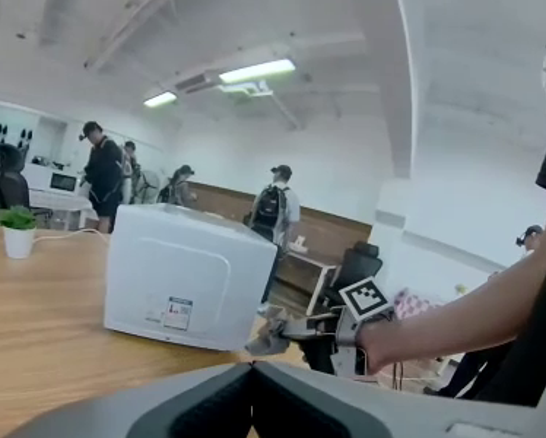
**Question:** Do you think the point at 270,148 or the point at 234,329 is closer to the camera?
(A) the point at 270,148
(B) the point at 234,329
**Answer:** (B) the point at 234,329

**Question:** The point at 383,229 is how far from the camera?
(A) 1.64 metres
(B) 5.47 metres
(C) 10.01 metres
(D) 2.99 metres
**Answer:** (D) 2.99 metres

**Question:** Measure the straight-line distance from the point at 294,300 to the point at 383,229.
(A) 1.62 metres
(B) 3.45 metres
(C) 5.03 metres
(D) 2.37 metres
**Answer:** (A) 1.62 metres

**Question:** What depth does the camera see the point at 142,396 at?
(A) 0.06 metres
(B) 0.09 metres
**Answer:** (A) 0.06 metres

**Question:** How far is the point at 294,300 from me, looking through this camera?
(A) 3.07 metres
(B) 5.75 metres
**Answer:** (A) 3.07 metres

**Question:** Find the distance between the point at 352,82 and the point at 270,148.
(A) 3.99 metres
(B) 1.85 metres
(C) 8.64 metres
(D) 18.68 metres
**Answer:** (B) 1.85 metres

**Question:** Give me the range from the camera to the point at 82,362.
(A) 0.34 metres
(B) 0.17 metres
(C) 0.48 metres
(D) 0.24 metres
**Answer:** (D) 0.24 metres

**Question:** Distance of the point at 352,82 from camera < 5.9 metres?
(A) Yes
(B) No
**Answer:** (A) Yes

